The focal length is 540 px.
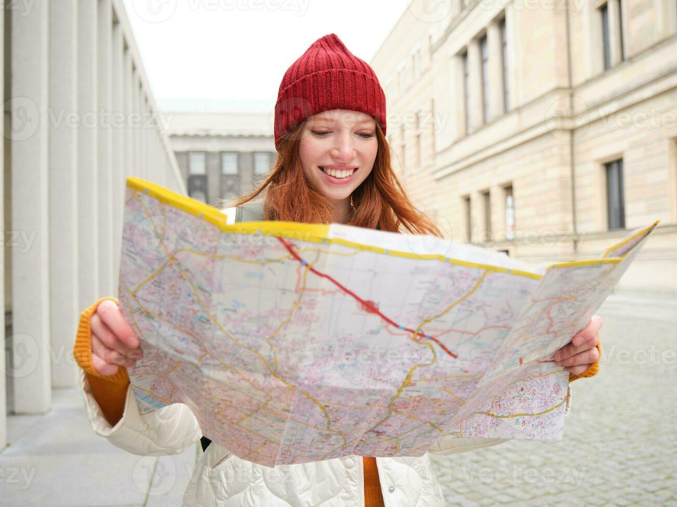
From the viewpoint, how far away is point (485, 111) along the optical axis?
23.7 meters

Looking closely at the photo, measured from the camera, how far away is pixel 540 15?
1883 cm

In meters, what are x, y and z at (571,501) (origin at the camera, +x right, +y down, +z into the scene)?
(1.28, 1.36, 3.01)

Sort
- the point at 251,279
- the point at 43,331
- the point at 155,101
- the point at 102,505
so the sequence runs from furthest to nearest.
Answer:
the point at 155,101, the point at 43,331, the point at 102,505, the point at 251,279

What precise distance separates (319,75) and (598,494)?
2.85 meters

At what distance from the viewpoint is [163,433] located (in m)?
1.21

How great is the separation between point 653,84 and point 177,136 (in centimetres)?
3333

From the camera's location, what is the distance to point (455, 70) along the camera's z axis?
82.6 feet

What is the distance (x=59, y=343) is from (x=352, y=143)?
485 centimetres

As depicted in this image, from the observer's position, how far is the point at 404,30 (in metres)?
30.7

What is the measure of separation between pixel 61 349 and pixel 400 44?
3035 centimetres

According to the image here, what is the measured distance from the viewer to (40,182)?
422 cm

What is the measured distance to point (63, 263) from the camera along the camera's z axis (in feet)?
16.9

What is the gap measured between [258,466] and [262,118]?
146 feet

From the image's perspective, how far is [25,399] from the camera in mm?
4210

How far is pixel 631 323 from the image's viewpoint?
383 inches

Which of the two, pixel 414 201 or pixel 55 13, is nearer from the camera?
pixel 414 201

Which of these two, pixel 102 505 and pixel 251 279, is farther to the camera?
pixel 102 505

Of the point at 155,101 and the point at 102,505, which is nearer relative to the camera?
the point at 102,505

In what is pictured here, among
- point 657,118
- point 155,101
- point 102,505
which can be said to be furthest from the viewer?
point 657,118

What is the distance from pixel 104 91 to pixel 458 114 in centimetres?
2062

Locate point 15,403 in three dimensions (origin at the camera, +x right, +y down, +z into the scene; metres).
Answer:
(-2.54, 1.18, 4.22)

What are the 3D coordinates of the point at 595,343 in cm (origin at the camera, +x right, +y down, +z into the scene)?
(48, 17, 103)
